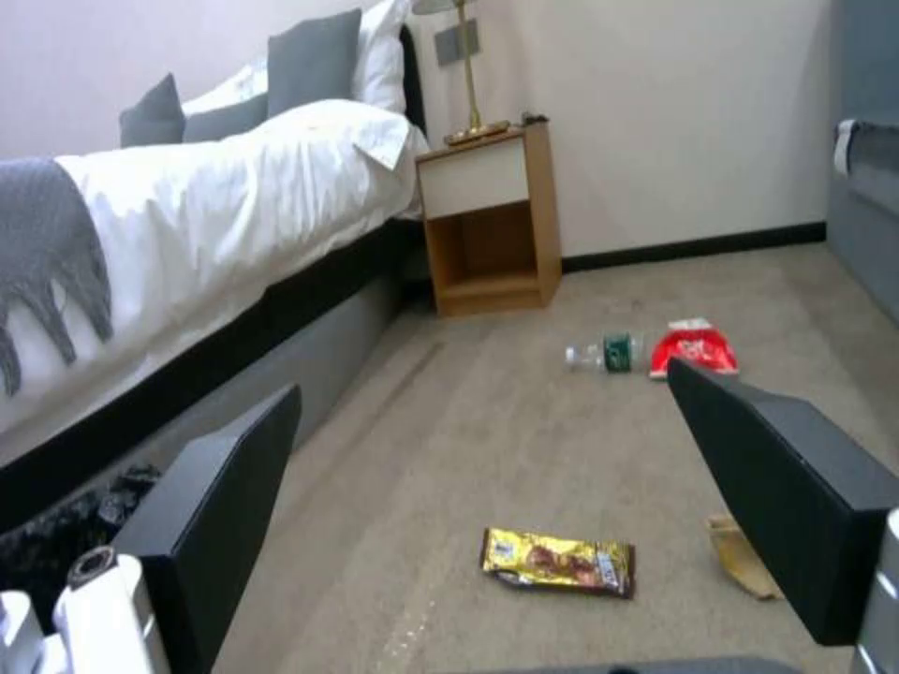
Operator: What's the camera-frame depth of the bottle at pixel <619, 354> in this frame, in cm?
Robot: 102.4 centimeters.
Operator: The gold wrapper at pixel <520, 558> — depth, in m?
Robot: 0.635 meters.
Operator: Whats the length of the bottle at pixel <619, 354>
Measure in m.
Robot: 0.174 meters.
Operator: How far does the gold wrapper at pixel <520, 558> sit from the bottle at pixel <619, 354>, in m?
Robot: 0.520 meters.
